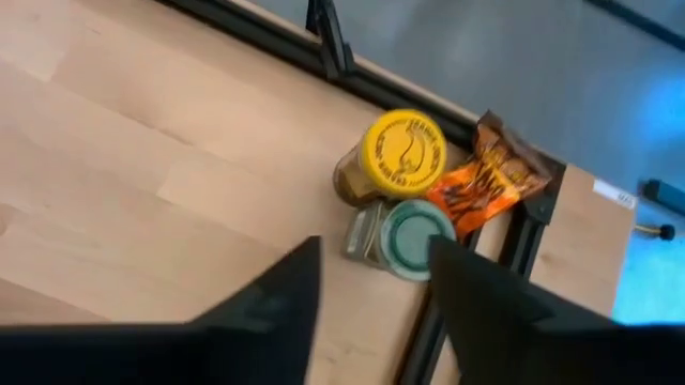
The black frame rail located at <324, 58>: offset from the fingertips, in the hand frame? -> 2.4 cm left, 5.7 cm up, 21.0 cm forward.
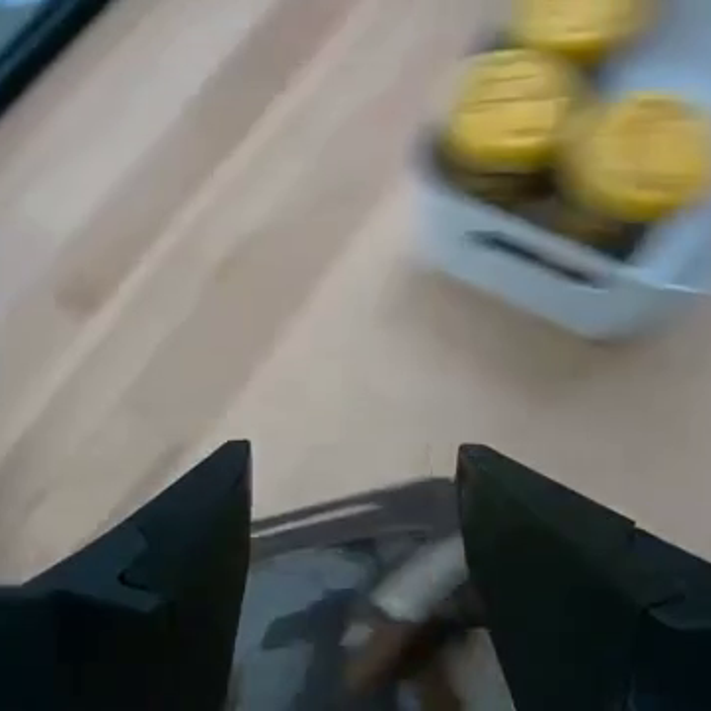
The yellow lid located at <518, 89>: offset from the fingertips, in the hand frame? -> 8.0 cm right, 7.0 cm up, 16.7 cm forward.
